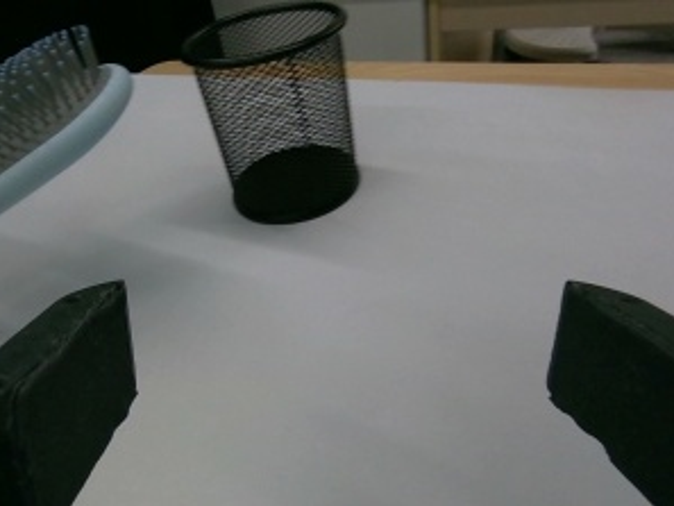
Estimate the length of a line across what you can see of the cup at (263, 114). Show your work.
True span ~ 7.6 cm
Endpoints: (209, 119), (347, 108)
Span in pixels = sqrt((347 - 209)**2 + (119 - 108)**2) = 138 px
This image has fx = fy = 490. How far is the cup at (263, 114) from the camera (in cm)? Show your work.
Depth = focal length * true span / span in pixels = 490 * 7.6 / 138 = 27.0 cm
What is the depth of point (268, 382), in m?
0.207
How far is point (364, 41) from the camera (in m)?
1.455
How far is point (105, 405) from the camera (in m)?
0.084
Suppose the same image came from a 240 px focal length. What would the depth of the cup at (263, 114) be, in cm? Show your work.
Depth = focal length * true span / span in pixels = 240 * 7.6 / 138 = 13.2 cm
